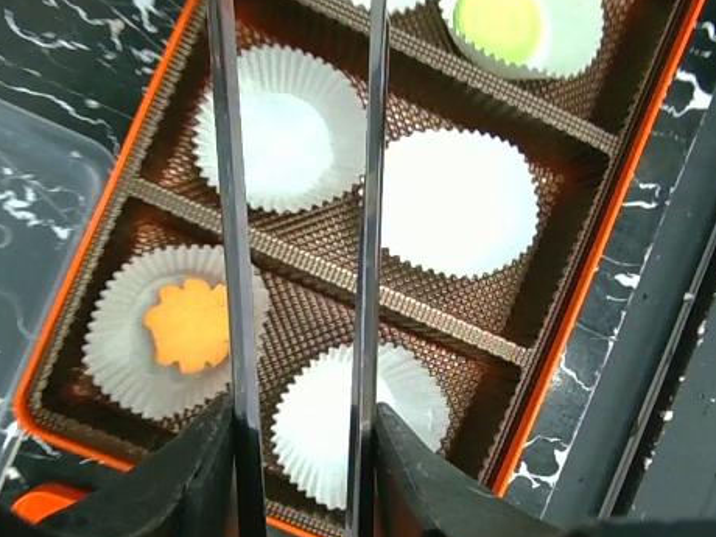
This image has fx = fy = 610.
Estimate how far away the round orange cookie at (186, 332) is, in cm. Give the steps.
Real size ≈ 4.0 cm
Edge pixels: (183, 284), (189, 372)
Size in pixels = √((189 − 183)² + (372 − 284)²) = 88 px
Depth = focal length × real size ÷ size in pixels = 610 × 4.0 ÷ 88 = 27.7 cm
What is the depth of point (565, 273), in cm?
26.7
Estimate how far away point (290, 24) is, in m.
0.272
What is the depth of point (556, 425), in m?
0.318
